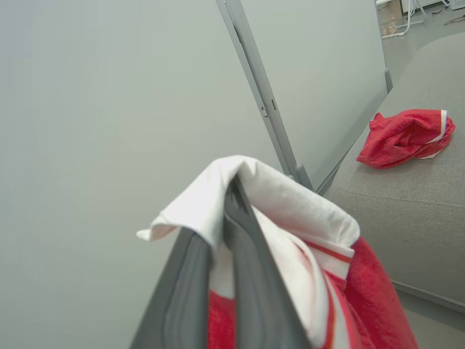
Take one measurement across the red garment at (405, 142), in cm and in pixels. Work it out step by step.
Real size ~ 9.6 cm
Opposite edges: (402, 111), (407, 160)
Size in the image = sqrt((407 - 402)**2 + (160 - 111)**2) = 49 px
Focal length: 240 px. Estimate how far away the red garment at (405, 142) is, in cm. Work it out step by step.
Distance from the camera = focal length * real size / size in the image = 240 * 9.6 / 49 = 47.0 cm
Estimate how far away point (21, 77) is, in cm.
37.5
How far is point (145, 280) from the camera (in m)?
0.546
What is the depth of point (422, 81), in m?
0.755
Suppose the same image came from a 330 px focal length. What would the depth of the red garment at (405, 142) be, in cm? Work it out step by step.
Distance from the camera = focal length * real size / size in the image = 330 * 9.6 / 49 = 64.7 cm
